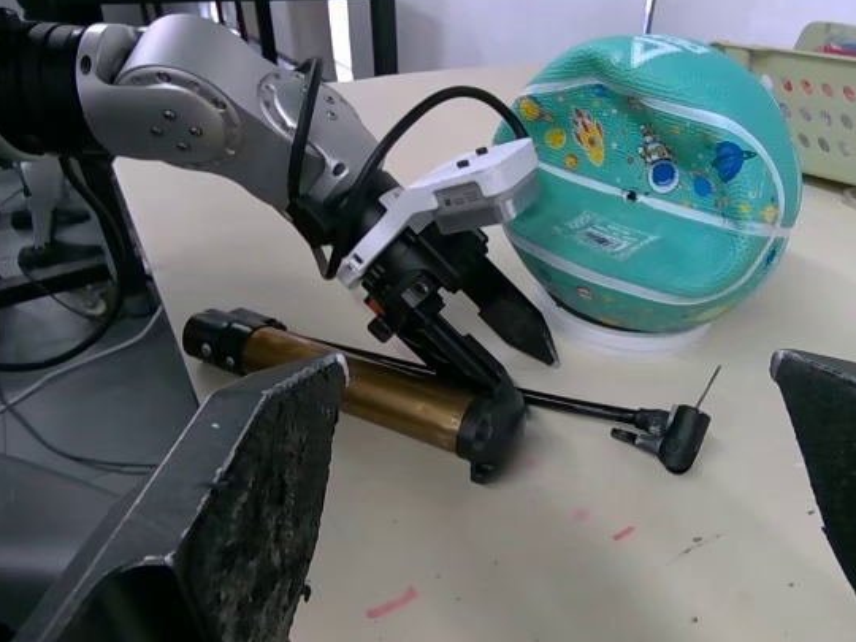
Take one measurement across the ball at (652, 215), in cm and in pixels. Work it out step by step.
Physical size ≈ 15.2 cm
Edge pixels: (645, 332), (664, 37)
Apparent size = √((664 − 645)² + (332 − 37)²) = 296 px
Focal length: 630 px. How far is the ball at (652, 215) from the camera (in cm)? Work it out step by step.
Distance = focal length × physical size ÷ apparent size = 630 × 15.2 ÷ 296 = 32.4 cm
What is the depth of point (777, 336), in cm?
38.1
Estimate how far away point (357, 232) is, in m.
0.295
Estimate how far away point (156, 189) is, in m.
0.508
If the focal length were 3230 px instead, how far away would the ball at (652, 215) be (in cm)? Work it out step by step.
Distance = focal length × physical size ÷ apparent size = 3230 × 15.2 ÷ 296 = 165.9 cm
